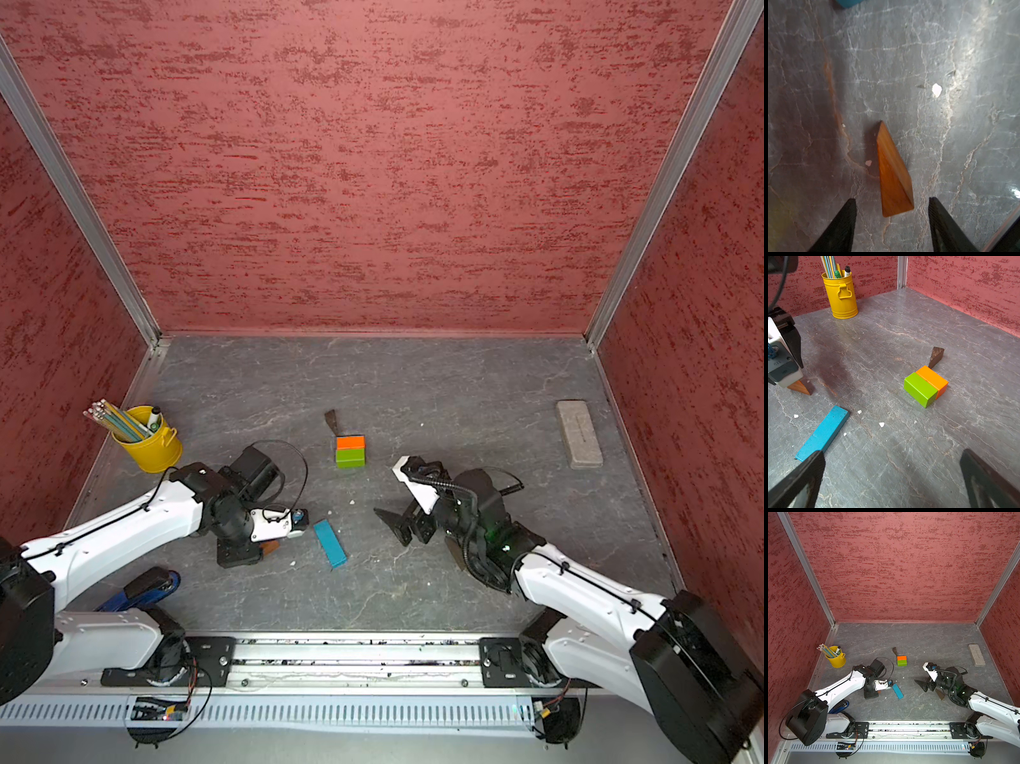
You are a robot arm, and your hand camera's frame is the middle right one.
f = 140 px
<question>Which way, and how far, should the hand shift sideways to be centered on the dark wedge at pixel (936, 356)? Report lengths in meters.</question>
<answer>right 0.103</answer>
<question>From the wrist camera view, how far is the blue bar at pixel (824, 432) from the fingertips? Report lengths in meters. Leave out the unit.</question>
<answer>0.170</answer>
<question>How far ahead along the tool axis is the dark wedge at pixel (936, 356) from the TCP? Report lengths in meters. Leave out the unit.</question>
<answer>0.250</answer>
